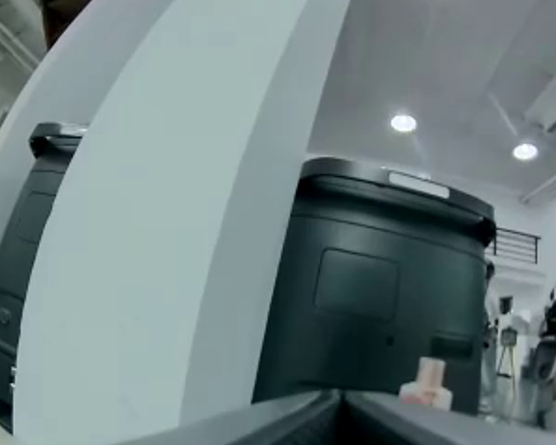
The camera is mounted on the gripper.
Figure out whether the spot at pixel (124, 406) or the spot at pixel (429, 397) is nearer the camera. the spot at pixel (124, 406)
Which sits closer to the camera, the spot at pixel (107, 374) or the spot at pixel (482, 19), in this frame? the spot at pixel (107, 374)
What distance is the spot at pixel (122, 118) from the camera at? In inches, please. around 12.1 inches
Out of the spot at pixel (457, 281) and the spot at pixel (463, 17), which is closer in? the spot at pixel (457, 281)
